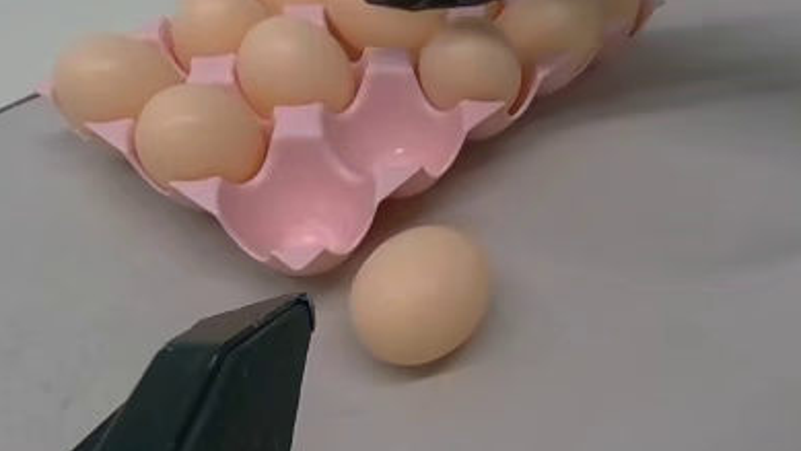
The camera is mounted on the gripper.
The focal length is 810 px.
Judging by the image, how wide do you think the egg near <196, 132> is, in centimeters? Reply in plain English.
The real width of the egg near <196, 132> is roughly 4.0 cm.
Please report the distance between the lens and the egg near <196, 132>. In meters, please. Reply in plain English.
The distance between the lens and the egg near <196, 132> is 0.255 m.
